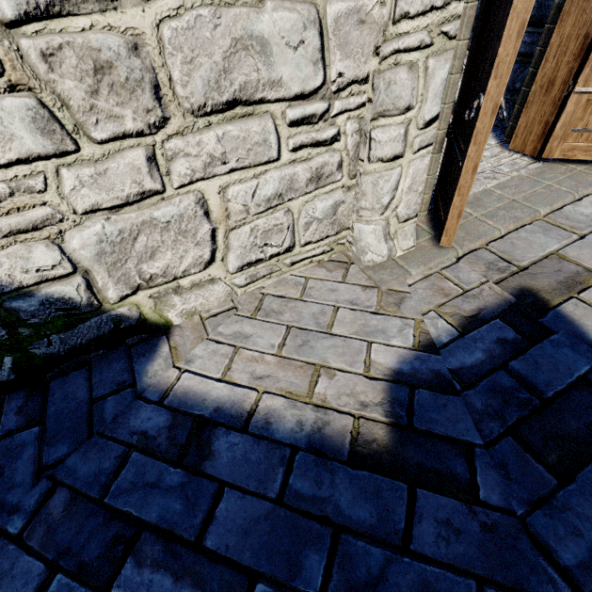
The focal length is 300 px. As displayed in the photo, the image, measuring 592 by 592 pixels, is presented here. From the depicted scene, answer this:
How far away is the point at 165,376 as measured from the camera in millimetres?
2064

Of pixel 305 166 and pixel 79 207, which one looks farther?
pixel 305 166

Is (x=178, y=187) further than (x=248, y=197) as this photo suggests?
No

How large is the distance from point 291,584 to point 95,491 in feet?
3.67

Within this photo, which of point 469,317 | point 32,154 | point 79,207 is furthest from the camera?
point 469,317

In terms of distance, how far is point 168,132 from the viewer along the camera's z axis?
5.21 ft

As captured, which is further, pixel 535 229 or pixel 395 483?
pixel 535 229

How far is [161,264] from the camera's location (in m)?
2.03

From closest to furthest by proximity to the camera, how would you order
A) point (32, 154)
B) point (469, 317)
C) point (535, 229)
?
point (32, 154) < point (469, 317) < point (535, 229)

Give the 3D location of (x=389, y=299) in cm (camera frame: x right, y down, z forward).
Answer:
(73, 3, 237)

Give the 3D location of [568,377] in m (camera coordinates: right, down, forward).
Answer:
(1.61, 0.49, 1.78)

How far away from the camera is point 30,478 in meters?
1.68

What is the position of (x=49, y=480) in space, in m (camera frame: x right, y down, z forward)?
(-1.37, 1.03, 1.68)

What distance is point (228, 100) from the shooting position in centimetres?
163

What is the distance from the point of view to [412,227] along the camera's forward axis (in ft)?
8.55

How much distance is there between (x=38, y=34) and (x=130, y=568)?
7.56 feet

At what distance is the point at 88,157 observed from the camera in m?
1.50

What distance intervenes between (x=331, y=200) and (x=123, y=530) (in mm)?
2393

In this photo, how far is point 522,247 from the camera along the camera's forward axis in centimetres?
261

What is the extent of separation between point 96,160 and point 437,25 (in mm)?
1931

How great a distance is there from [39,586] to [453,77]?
3.76 m

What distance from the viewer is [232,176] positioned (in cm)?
189

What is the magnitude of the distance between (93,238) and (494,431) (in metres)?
2.48
